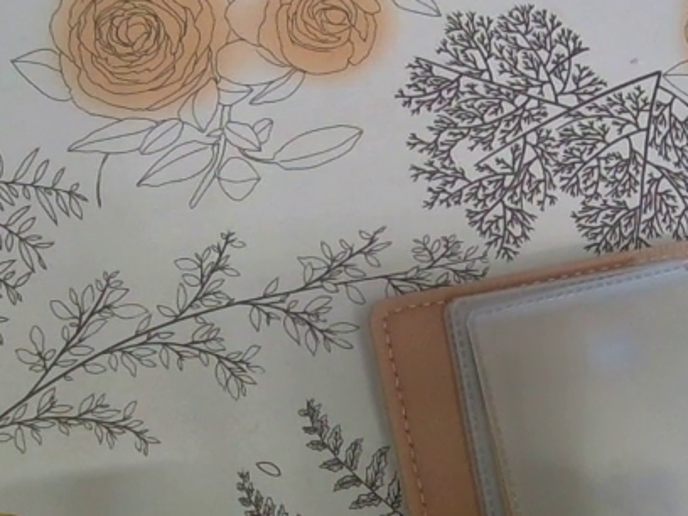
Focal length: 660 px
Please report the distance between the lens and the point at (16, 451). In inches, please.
5.2
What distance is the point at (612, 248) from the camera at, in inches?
5.8
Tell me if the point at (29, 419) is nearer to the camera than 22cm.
yes
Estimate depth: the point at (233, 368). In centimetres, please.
13.7
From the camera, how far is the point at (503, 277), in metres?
0.143
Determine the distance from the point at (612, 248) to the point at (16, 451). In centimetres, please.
13.5
